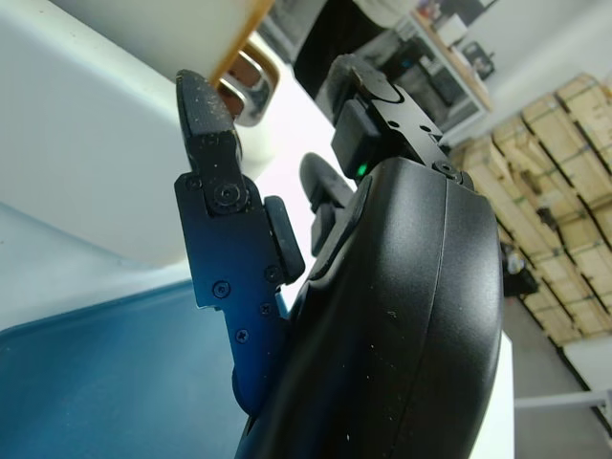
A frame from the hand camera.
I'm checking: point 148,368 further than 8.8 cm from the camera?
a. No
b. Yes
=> b. Yes
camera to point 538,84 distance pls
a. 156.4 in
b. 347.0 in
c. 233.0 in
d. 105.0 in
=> d. 105.0 in
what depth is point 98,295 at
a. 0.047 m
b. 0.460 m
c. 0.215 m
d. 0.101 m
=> c. 0.215 m
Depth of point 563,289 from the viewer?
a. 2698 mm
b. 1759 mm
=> a. 2698 mm
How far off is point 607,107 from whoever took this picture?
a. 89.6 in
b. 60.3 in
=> a. 89.6 in
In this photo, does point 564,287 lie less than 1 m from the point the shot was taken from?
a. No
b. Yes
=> a. No
